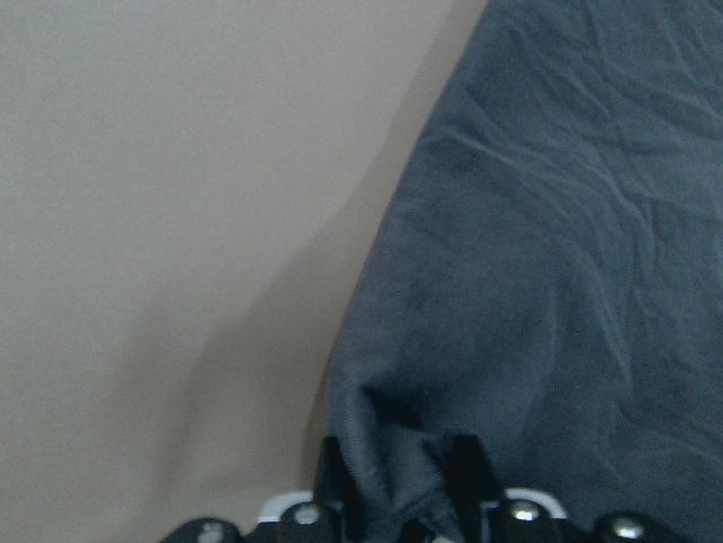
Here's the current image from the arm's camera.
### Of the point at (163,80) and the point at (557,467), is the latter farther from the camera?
yep

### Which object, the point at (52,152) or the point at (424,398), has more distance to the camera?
The point at (424,398) lies farther out.

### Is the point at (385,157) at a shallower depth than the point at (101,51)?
nope

